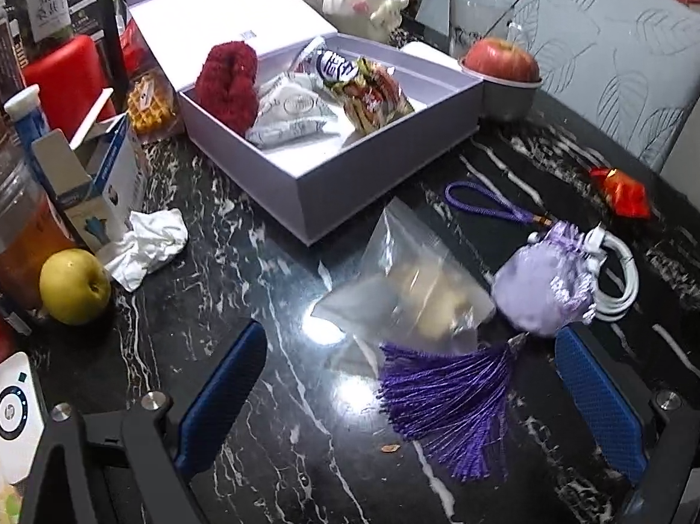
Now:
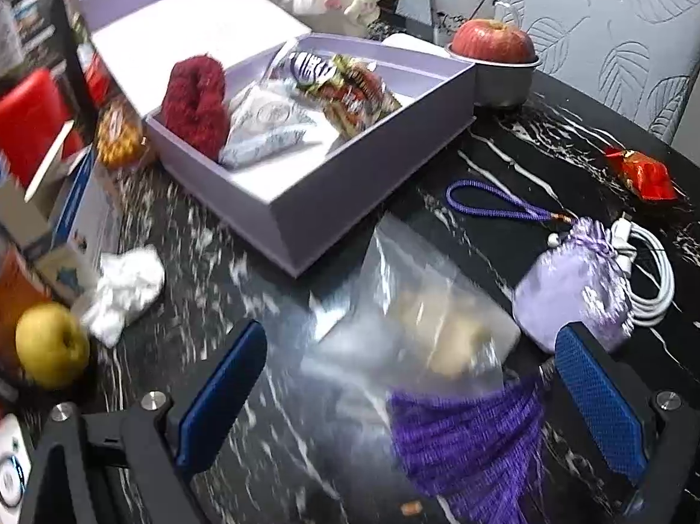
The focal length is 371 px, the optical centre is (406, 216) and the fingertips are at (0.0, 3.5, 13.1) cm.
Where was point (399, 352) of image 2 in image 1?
[394, 309]
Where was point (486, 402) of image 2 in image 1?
[461, 360]
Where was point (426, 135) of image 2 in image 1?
[433, 138]
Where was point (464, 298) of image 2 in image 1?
[452, 274]
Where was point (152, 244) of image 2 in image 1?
[175, 207]
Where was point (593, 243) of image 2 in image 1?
[566, 243]
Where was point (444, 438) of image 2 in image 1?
[424, 387]
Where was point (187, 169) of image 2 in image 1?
[213, 143]
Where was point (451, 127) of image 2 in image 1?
[456, 133]
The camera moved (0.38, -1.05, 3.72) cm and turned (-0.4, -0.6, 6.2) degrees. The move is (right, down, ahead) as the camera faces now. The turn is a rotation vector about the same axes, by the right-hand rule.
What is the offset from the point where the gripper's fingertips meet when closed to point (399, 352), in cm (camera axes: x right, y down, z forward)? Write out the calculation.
Match in image 1: (394, 309)
Lens distortion: too large to triangulate
Estimated depth: about 14.1 cm
Right of the camera: about -0.3 cm
Down from the camera: about 5.4 cm
From the fingertips = (right, down, depth) - fingertips = (-0.3, 5.4, 14.1) - (0.0, 3.5, 13.1) = (-0.3, 1.9, 1.0) cm
Would closing now pinch that exact spot? no
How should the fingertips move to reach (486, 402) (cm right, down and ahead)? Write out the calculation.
Match in image 1: (461, 360)
Lens distortion: too large to triangulate
Estimated depth: about 13.9 cm
Right of the camera: about 3.3 cm
Down from the camera: about 7.8 cm
From the fingertips = (right, down, depth) - fingertips = (3.3, 7.8, 13.9) - (0.0, 3.5, 13.1) = (3.3, 4.3, 0.8) cm
Would closing now pinch that exact spot? no
